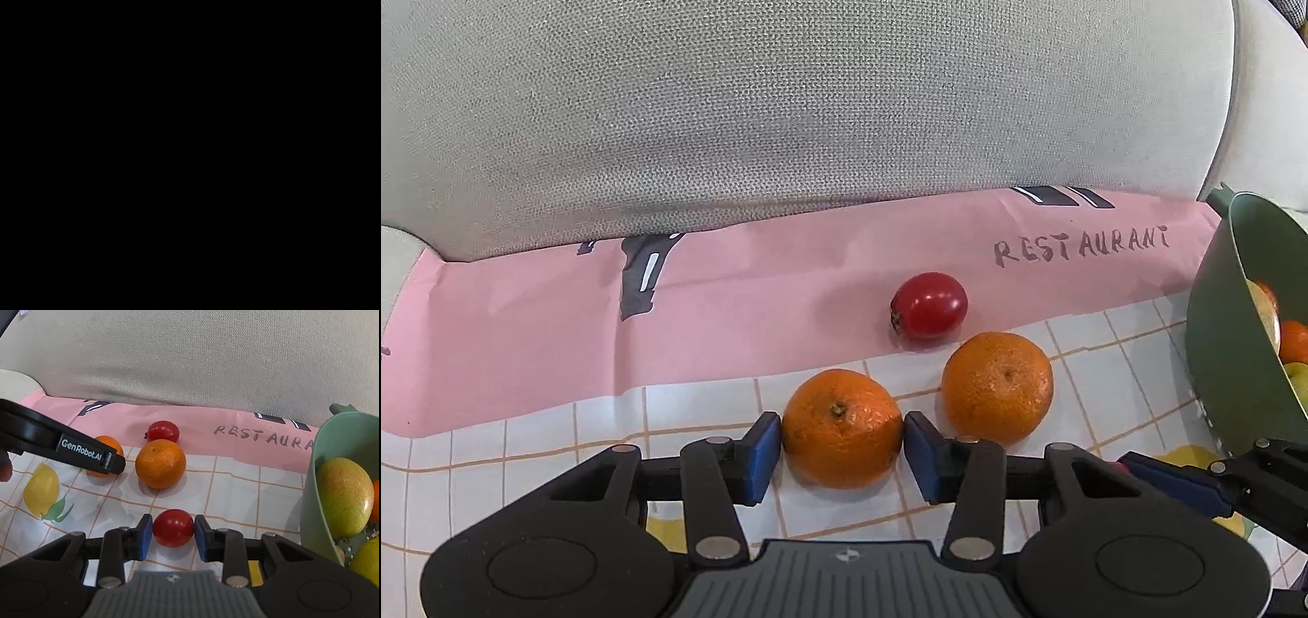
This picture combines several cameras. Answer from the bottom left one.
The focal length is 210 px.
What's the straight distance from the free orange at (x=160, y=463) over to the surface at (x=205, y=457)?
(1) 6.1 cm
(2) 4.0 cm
1
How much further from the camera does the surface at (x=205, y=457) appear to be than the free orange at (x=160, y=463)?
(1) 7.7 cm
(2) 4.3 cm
2
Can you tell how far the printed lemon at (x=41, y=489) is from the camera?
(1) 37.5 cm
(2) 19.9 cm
2
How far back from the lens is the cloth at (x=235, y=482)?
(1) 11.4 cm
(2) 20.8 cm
2
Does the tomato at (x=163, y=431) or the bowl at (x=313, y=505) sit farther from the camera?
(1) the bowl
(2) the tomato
2
